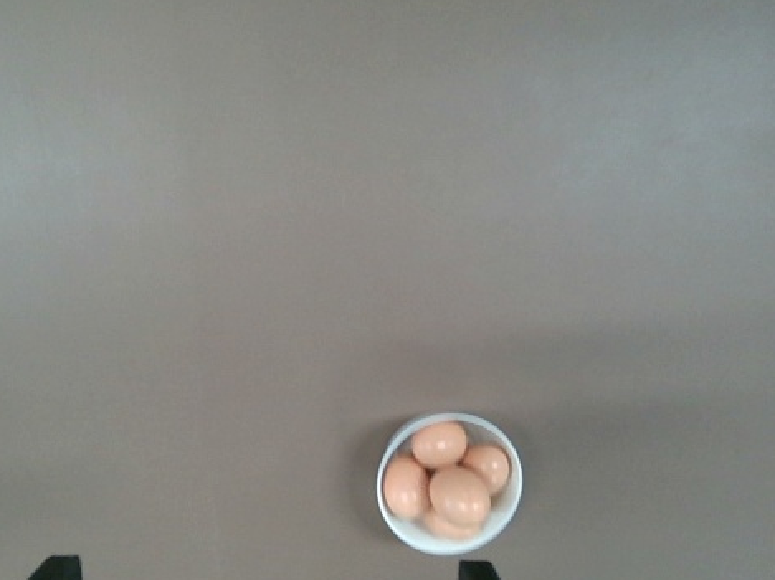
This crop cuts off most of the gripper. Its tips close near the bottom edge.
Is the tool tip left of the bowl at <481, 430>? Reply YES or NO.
YES
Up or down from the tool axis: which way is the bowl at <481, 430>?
For pointing at the bowl at <481, 430>, the required vertical shift in the gripper's frame is down.
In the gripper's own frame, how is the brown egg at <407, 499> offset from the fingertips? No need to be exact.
It's 0.09 metres to the right, 0.11 metres down and 0.34 metres forward in the gripper's frame.
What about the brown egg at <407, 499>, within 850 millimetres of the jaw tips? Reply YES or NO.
YES
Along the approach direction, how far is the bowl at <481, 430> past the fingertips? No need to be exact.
0.36 metres ahead.
